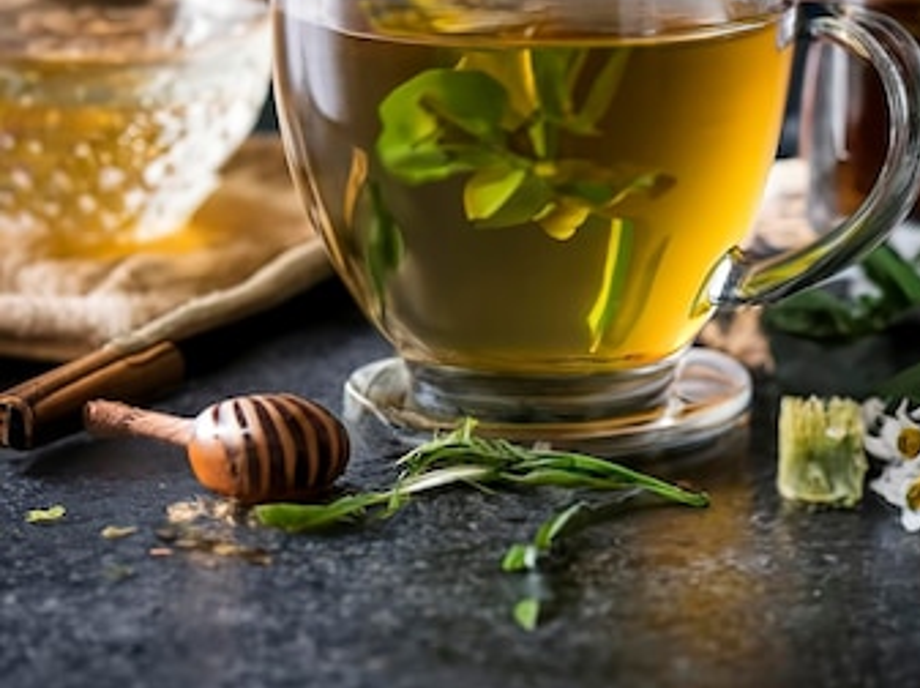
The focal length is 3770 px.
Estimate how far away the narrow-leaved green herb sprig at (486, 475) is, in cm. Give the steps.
Edges: (254, 517), (704, 500)
Actual span ~ 8.2 cm
Span in the image = sqrt((704 - 254)**2 + (517 - 500)**2) = 450 px
Distance = focal length * actual span / span in the image = 3770 * 8.2 / 450 = 68.7 cm
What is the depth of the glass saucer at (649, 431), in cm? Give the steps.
Edges: (343, 411), (752, 398)
Actual span ~ 7.8 cm
Span in the image = sqrt((752 - 343)**2 + (411 - 398)**2) = 409 px
Distance = focal length * actual span / span in the image = 3770 * 7.8 / 409 = 71.9 cm
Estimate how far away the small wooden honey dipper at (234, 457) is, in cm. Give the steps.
Edges: (91, 432), (342, 423)
Actual span ~ 4.5 cm
Span in the image = sqrt((342 - 91)**2 + (432 - 423)**2) = 251 px
Distance = focal length * actual span / span in the image = 3770 * 4.5 / 251 = 67.6 cm
